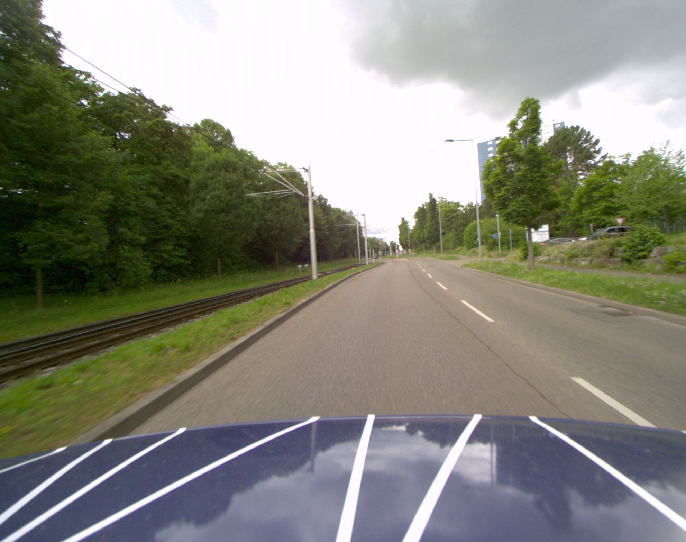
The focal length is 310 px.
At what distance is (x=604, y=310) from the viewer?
290 inches

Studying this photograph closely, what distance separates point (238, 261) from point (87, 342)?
87.3 ft

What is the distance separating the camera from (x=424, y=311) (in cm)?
885

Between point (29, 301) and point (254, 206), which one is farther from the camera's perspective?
point (254, 206)

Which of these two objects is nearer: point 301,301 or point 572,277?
point 301,301

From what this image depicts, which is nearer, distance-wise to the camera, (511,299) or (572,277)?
(511,299)

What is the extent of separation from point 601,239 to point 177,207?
2787 cm

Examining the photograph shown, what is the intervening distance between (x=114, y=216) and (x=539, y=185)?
23887 mm

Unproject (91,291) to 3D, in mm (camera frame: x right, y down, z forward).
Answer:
(-13129, 1029, 18055)

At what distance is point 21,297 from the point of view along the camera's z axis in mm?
16196

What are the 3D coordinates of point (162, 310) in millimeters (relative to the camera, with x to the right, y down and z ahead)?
(-7320, 1596, 13853)

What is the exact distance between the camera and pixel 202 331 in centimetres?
720

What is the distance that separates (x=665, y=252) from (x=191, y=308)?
18938 millimetres

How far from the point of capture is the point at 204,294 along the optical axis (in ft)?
64.3

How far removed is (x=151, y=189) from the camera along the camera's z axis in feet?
76.1

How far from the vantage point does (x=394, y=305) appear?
32.7 ft

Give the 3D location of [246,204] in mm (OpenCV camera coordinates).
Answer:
(-7032, -4981, 24065)

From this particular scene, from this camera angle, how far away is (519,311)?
805cm

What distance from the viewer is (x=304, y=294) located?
12053mm

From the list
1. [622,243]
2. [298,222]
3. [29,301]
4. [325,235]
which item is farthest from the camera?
[325,235]

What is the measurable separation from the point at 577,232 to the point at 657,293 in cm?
4416

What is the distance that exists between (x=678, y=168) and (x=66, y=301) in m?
49.6

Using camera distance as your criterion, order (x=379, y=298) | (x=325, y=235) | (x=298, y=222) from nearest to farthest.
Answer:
(x=379, y=298) → (x=298, y=222) → (x=325, y=235)
